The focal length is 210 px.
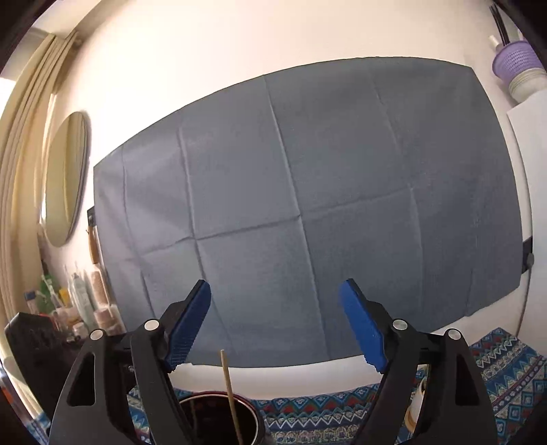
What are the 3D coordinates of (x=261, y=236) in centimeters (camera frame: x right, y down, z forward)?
(-2.1, 1.4, 37.0)

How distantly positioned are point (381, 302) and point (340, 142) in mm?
298

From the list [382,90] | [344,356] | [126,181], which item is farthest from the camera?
[126,181]

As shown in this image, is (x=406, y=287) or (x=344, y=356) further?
(x=344, y=356)

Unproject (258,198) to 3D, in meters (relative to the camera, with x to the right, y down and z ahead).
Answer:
(-0.026, -0.054, 0.368)

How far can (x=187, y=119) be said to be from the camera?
1.279ft

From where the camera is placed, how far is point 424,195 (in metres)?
0.31

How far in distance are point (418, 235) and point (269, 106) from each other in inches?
14.39

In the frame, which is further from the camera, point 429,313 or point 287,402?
point 429,313

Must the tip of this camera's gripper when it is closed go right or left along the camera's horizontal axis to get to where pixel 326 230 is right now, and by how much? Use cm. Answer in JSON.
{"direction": "right", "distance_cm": 8.9}

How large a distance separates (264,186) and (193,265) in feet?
0.69

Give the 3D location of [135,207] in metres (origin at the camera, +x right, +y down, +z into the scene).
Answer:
(-0.334, -0.050, 0.430)

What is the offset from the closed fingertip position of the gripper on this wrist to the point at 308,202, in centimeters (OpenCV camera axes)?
(6.0, -8.0, 22.2)

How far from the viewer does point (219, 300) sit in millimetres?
394

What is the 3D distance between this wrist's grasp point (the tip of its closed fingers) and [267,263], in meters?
0.24

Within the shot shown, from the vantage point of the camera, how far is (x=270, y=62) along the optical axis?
1.138 feet

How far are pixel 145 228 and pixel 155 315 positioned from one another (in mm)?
221

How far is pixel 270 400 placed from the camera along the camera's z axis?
29.5cm

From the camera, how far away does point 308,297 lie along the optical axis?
359 mm

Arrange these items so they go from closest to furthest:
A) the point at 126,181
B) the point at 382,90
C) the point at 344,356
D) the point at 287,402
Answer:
the point at 287,402
the point at 382,90
the point at 344,356
the point at 126,181

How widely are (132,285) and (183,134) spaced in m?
0.40

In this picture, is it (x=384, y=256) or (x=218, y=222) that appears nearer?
(x=384, y=256)

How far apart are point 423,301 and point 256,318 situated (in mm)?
335

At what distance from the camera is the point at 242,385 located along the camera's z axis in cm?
37.4

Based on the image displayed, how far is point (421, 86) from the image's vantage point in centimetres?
28.6

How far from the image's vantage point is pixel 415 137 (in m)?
0.30

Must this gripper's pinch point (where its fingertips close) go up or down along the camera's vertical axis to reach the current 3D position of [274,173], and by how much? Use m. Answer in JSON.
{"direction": "up", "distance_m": 0.133}
